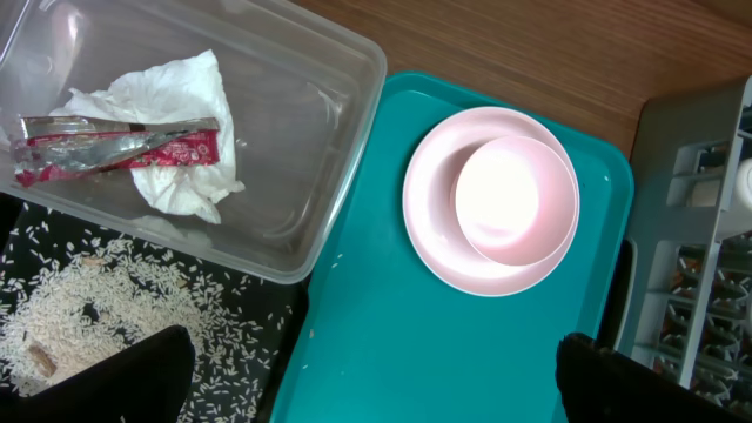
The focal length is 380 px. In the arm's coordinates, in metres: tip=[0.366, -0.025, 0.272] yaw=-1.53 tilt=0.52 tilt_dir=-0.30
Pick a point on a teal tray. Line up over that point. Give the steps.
Teal tray: at (418, 351)
Spot straight below the gripper: (322, 255)
Gap right in the picture: about 0.096 m
Gap up in the picture: about -0.096 m
Picture right, in the arm's axes = (cos(yaw), sin(yaw)) = (cos(-1.53), sin(-1.53)) = (0.041, -0.999)
Picture up, in the arm's axes = (-sin(yaw), cos(yaw)) = (0.999, 0.041)
Move = gap right * picture right + gap up * picture up = 0.096 * (0.041, -0.999) + (-0.096) * (0.999, 0.041) = (-0.092, -0.100) m
New position = tip + move = (0.366, -0.025) + (-0.092, -0.100) = (0.274, -0.125) m
Distance to move = sqrt((-0.092)^2 + (-0.100)^2) = 0.136 m
Already lined up (within 0.02 m)? 0.136 >= 0.02, so no
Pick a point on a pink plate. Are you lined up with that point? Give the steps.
Pink plate: at (476, 275)
Spot straight below the gripper: (322, 255)
Gap right in the picture: about 0.152 m
Gap up in the picture: about -0.019 m
Picture right, in the arm's axes = (cos(yaw), sin(yaw)) = (cos(-1.53), sin(-1.53)) = (0.041, -0.999)
Picture up, in the arm's axes = (-sin(yaw), cos(yaw)) = (0.999, 0.041)
Move = gap right * picture right + gap up * picture up = 0.152 * (0.041, -0.999) + (-0.019) * (0.999, 0.041) = (-0.013, -0.153) m
New position = tip + move = (0.366, -0.025) + (-0.013, -0.153) = (0.353, -0.178) m
Distance to move = sqrt((-0.013)^2 + (-0.153)^2) = 0.154 m
Lined up (within 0.02 m)? 0.154 >= 0.02, so no
